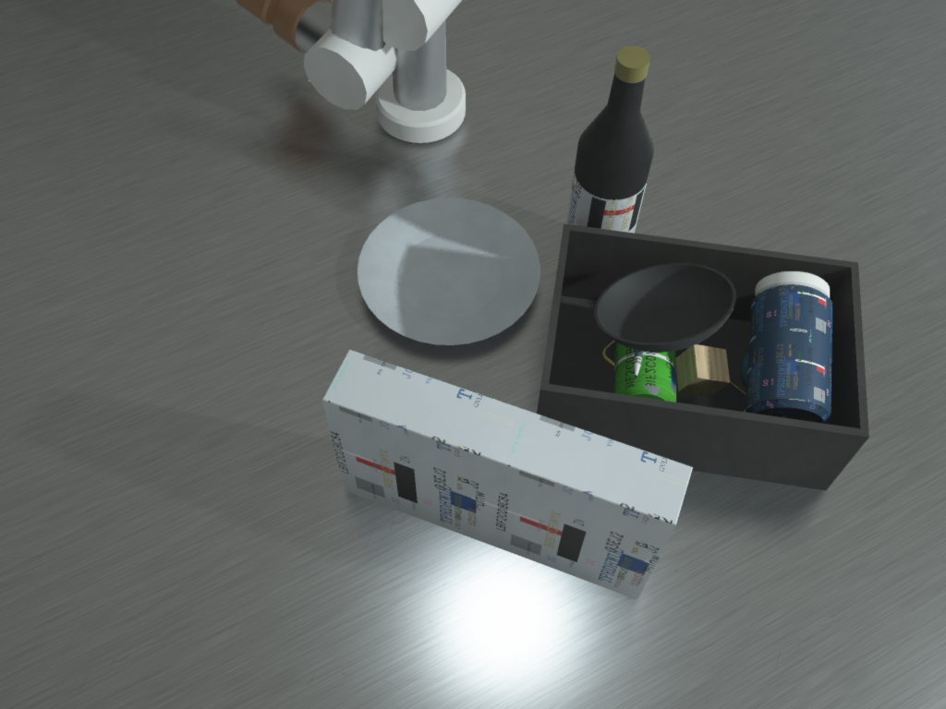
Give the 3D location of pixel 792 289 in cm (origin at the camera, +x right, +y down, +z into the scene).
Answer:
(30.9, -6.3, 92.8)

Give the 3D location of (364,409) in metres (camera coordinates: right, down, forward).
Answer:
(-0.090, 0.046, 0.797)

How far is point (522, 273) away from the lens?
3.584 ft

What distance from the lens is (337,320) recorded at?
1.07 meters

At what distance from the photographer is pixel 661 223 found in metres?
1.15

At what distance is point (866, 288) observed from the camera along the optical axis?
43.41 inches

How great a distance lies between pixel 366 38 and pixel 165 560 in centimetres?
60.4

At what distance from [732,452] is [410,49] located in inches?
22.42

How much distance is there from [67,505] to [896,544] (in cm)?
81.8

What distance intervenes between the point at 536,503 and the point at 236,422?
1.184 ft

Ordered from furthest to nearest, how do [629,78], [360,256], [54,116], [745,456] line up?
[54,116] → [360,256] → [745,456] → [629,78]

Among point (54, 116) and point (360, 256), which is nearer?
point (360, 256)

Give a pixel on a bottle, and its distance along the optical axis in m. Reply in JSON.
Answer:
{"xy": [614, 153], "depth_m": 0.929}

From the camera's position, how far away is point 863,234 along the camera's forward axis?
3.755 ft

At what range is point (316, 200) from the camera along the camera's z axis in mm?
1162

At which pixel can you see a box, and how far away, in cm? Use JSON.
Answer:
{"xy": [503, 474], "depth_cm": 78.8}

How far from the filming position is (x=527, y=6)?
1354 mm

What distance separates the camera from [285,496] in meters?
0.96

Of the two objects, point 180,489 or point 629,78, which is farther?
point 180,489
